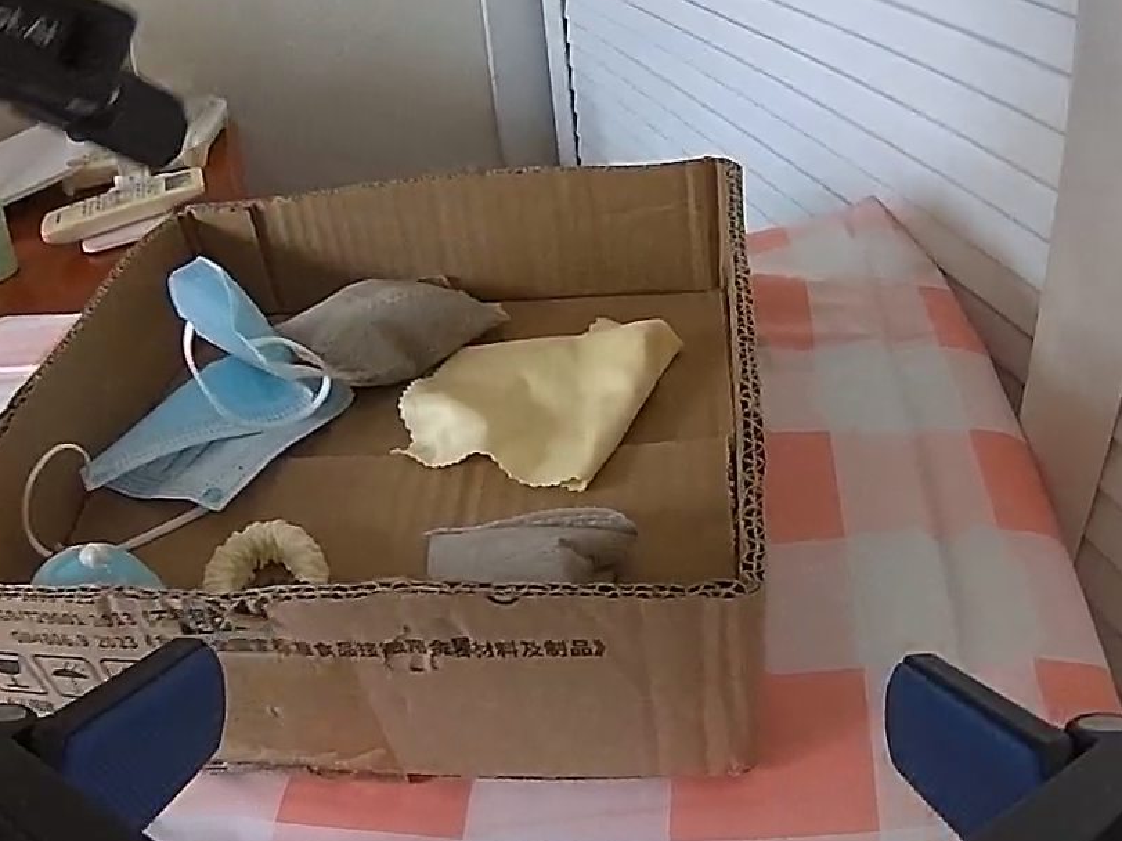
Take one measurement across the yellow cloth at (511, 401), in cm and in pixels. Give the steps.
Physical span ≈ 8.9 cm
Edge pixels: (400, 399), (641, 405)
Apparent span = √((641 − 400)² + (405 − 399)²) = 241 px
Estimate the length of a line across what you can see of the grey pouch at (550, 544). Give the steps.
Physical span ≈ 6.2 cm
Edge pixels: (428, 544), (632, 544)
Apparent span = 632 − 428 = 204 px
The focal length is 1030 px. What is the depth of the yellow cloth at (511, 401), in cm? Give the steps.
Distance = focal length × physical span / apparent span = 1030 × 8.9 / 241 = 38.0 cm
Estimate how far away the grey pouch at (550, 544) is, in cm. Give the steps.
Distance = focal length × physical span / apparent span = 1030 × 6.2 / 204 = 31.3 cm
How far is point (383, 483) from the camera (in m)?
0.36
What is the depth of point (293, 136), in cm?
103.4
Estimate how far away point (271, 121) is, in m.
1.02
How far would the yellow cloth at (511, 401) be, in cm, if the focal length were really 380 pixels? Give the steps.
Distance = focal length × physical span / apparent span = 380 × 8.9 / 241 = 14.0 cm
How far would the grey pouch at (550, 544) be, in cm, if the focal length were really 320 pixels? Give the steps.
Distance = focal length × physical span / apparent span = 320 × 6.2 / 204 = 9.7 cm
